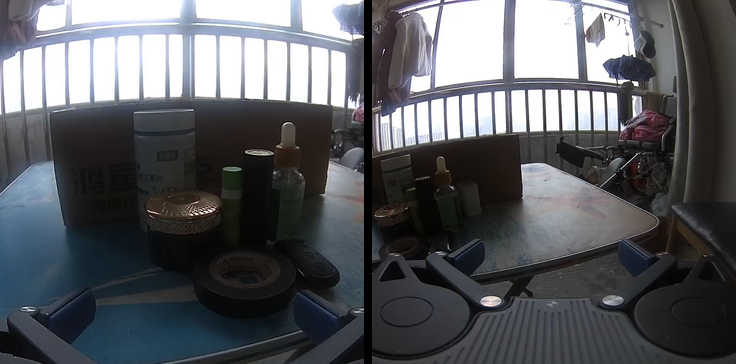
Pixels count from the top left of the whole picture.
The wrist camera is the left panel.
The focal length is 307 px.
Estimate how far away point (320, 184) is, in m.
0.358
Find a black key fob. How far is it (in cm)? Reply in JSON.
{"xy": [310, 263], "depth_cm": 19.4}
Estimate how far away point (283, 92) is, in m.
1.808
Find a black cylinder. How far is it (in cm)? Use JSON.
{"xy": [258, 195], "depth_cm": 22.8}
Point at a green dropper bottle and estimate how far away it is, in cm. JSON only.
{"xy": [289, 187], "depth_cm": 23.2}
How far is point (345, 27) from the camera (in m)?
1.407
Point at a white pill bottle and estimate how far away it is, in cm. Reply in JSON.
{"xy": [163, 149], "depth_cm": 24.0}
